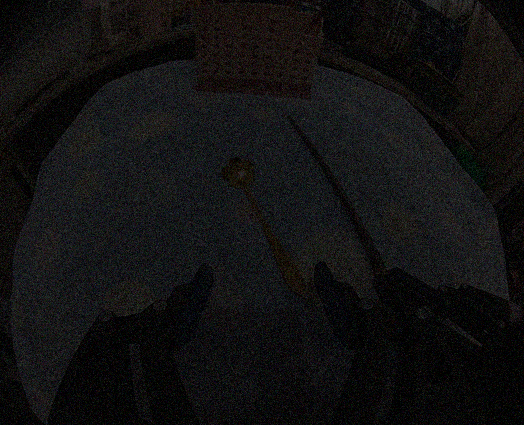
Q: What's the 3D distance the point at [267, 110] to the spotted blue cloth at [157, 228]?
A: 0.194 m
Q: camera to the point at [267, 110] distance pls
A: 0.236 m
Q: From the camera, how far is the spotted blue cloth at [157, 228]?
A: 0.135 m
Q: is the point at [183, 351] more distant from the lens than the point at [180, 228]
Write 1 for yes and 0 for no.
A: 0
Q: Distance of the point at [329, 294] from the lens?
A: 0.093 m
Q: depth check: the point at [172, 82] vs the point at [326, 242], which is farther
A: The point at [172, 82]
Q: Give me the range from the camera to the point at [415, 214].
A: 0.172 m
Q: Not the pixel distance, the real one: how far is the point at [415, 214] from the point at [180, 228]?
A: 0.229 m
